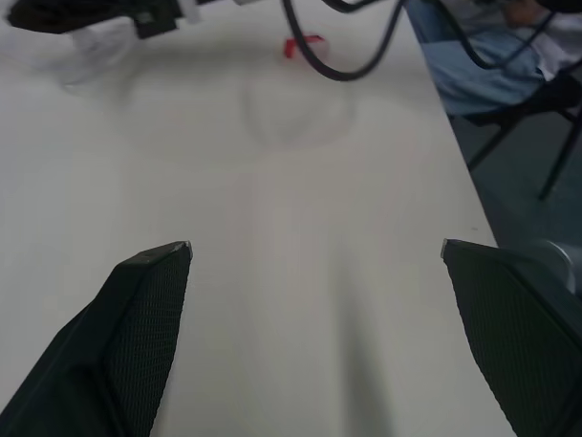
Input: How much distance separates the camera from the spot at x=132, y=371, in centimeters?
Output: Its depth is about 6.5 centimeters.
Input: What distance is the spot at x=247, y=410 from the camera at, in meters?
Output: That's 0.131 meters.
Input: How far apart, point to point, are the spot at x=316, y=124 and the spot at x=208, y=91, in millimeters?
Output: Best guess: 81 millimeters.
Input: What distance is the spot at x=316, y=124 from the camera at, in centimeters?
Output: About 25.4 centimeters from the camera.
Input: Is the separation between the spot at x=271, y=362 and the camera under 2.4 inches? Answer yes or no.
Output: No
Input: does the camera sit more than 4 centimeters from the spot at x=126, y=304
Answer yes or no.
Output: Yes
